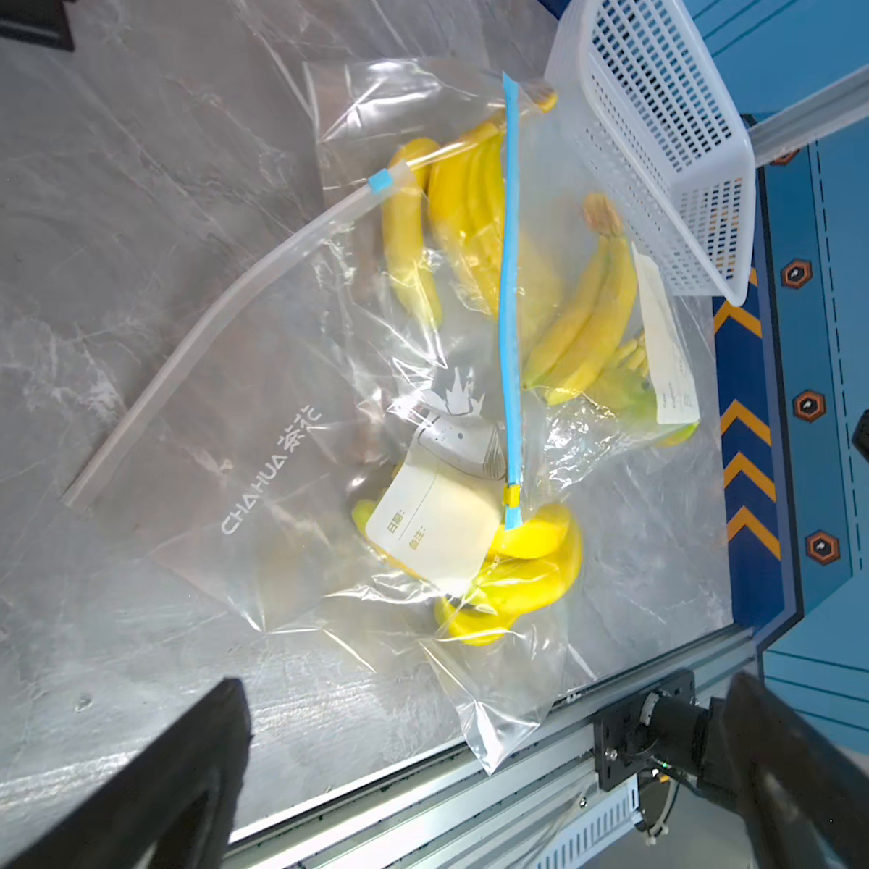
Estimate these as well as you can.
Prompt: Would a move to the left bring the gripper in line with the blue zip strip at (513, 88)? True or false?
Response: False

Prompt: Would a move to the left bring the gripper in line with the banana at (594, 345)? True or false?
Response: False

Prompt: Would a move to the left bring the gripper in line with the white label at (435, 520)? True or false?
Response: True

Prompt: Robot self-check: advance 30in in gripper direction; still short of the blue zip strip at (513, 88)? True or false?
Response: False

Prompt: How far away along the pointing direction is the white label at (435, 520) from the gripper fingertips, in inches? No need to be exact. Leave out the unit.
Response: 7

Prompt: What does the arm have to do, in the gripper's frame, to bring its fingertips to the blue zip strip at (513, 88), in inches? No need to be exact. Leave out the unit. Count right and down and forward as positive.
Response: [1, -5, 12]

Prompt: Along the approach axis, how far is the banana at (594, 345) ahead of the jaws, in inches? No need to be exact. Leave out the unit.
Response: 12

